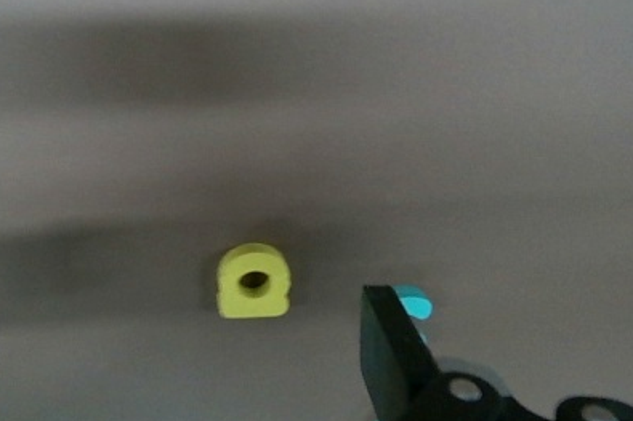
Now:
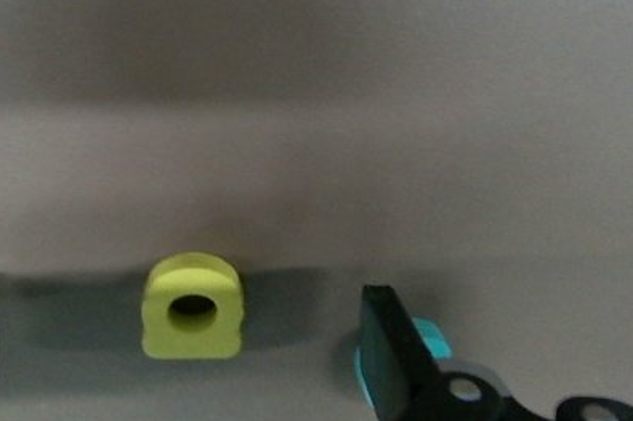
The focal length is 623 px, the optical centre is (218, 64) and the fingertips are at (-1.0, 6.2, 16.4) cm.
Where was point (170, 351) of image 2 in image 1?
[240, 312]
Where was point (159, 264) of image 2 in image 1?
[228, 252]
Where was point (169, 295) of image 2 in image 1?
[236, 273]
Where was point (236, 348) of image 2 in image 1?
[286, 307]
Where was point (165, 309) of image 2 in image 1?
[235, 283]
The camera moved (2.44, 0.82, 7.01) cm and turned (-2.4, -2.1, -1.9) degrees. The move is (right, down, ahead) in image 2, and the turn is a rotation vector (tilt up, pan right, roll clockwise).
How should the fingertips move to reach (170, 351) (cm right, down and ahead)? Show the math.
In image 1: (240, 312)
Lens distortion: small
Without the rotation = (240, 312) rotated by (2.4, 2.1, 1.9) degrees = (255, 284)
Disparity in x = 255 − 170 = 85 px
Pixels from centre = 255 − 218 = 37 px
Depth = (focal length × move right − pixels from centre × move ahead) / disparity = (623 × 2.44 − 37 × 7.01) / 85 = (1520.12 − 259.37) / 85 = 1260.75 / 85 = 14.8 cm
Right of the camera = (x − centre x) × depth / focal length = (170 − 218) × 14.8 / 623 = -1.1 cm
Down from the camera = (y − centre y) × depth / focal length = (351 − 64) × 14.8 / 623 = 6.8 cm
Offset = (right, down, depth) − fingertips = (-1.1, 6.8, 14.8) − (-1.0, 6.2, 16.4) = (-0.1, 0.6, -1.6) cm
If I closed now, would that point be between the fingertips? yes
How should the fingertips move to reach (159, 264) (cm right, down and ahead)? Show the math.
In image 1: (228, 252)
Lens distortion: small
Without the rotation = (228, 252) rotated by (2.4, 2.1, 1.9) degrees = (245, 225)
Disparity in x = 245 − 159 = 86 px
Pixels from centre = 245 − 218 = 27 px
Depth = (focal length × move right − pixels from centre × move ahead) / disparity = (623 × 2.44 − 27 × 7.01) / 86 = (1520.12 − 189.27) / 86 = 1330.85 / 86 = 15.5 cm
Right of the camera = (x − centre x) × depth / focal length = (159 − 218) × 15.5 / 623 = -1.5 cm
Down from the camera = (y − centre y) × depth / focal length = (264 − 64) × 15.5 / 623 = 5.0 cm
Offset = (right, down, depth) − fingertips = (-1.5, 5.0, 15.5) − (-1.0, 6.2, 16.4) = (-0.5, -1.2, -0.9) cm
If I closed now, would that point be between the fingertips? maybe
